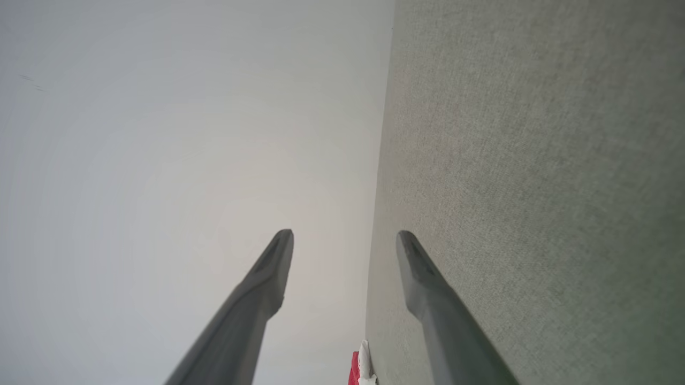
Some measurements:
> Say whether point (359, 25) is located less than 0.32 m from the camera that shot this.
Nope.
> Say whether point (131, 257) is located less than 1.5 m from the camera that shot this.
Yep.
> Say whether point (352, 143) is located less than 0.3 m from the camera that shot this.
Nope.
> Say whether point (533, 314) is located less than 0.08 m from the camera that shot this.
Nope.
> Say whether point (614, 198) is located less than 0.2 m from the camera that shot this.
Yep.
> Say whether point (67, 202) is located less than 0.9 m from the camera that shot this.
Yep.
